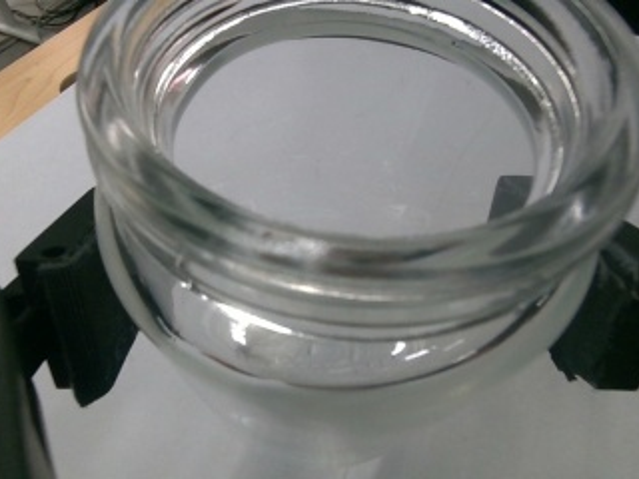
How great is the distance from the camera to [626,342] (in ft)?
0.245

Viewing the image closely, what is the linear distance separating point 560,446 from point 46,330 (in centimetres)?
21.2

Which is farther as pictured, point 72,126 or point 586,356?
point 72,126

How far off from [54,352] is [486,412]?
0.188m

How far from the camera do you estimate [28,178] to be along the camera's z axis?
10.72 inches

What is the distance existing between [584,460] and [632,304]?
0.531ft

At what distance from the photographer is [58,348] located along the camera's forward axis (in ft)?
0.242

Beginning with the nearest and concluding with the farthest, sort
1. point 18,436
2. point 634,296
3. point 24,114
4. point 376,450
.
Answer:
1. point 18,436
2. point 634,296
3. point 376,450
4. point 24,114

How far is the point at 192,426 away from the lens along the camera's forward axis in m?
0.192

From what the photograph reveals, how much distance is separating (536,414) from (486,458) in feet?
0.109

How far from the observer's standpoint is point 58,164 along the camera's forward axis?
280mm

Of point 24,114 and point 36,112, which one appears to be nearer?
point 36,112

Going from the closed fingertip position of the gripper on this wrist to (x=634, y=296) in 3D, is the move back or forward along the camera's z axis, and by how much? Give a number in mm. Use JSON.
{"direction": "back", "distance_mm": 36}

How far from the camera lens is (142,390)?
20.0 cm

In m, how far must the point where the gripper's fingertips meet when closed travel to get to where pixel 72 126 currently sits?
0.274

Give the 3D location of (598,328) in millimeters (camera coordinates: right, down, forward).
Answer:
(48, 15, 77)

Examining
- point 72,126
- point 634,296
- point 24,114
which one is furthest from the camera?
point 24,114

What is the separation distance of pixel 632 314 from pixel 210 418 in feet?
0.567

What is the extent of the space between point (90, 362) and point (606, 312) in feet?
0.297

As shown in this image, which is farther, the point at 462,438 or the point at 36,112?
the point at 36,112

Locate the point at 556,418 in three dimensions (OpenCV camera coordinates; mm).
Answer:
(108, 82, 203)

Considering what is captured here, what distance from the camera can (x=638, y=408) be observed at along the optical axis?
0.682 feet

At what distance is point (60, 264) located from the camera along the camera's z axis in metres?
0.070

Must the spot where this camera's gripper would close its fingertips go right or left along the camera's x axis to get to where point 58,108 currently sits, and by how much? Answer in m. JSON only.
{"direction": "left", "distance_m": 0.194}

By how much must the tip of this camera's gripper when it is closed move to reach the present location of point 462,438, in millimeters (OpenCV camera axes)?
(64, 93, 88)

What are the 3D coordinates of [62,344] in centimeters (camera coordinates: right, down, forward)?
(-4.5, 1.8, 7.3)

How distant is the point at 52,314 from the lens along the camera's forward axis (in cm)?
7.1
